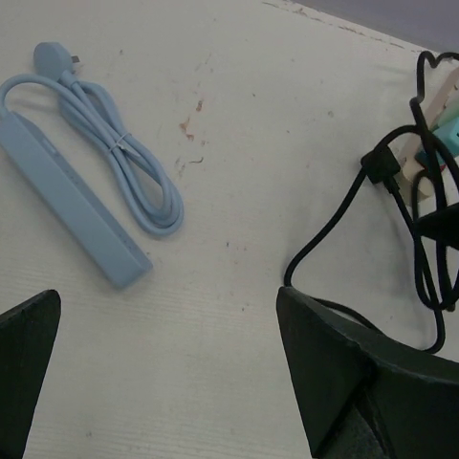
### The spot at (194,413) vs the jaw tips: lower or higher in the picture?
lower

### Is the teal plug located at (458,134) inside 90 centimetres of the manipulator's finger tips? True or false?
true

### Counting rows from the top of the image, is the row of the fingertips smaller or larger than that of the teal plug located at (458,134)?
larger

